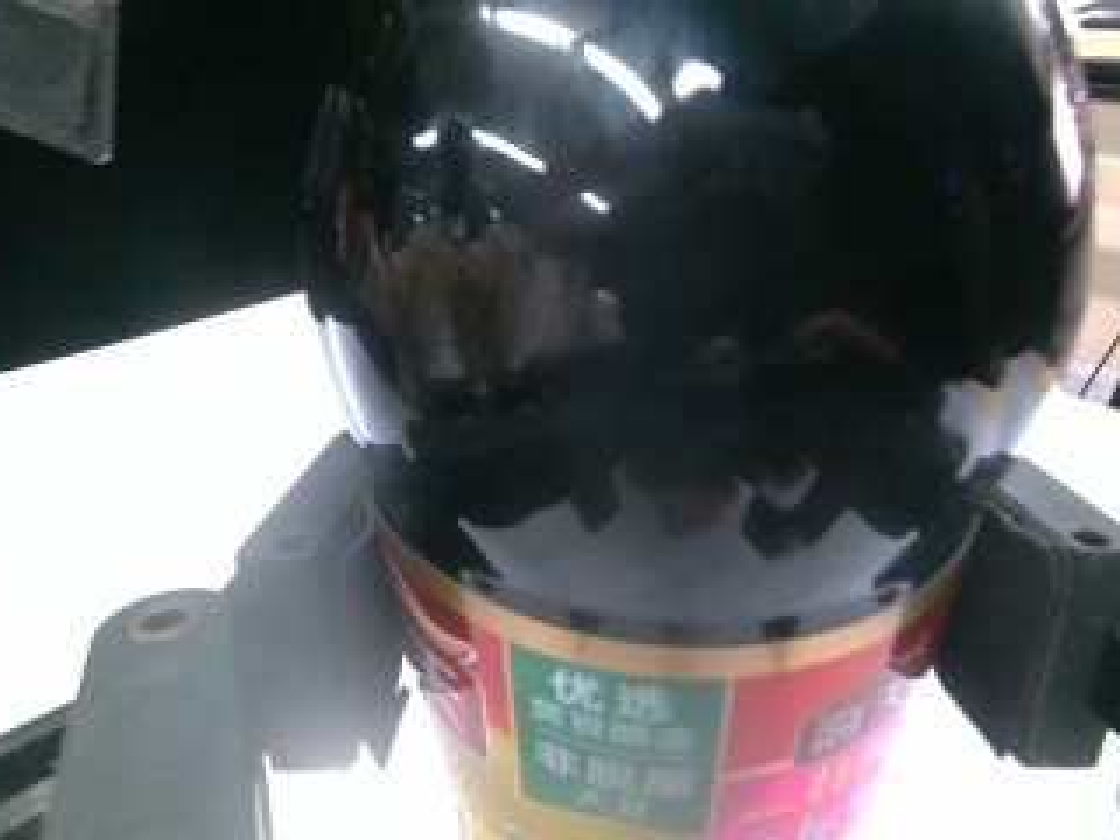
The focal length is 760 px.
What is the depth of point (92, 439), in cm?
32.9
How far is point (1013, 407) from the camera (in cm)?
6.1
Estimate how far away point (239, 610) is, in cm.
7.2
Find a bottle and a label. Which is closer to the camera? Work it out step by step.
Bottle: at (694, 243), depth ≈ 4.9 cm
Label: at (617, 740), depth ≈ 7.1 cm
Depths: 4.9 < 7.1
Closer to the camera: bottle
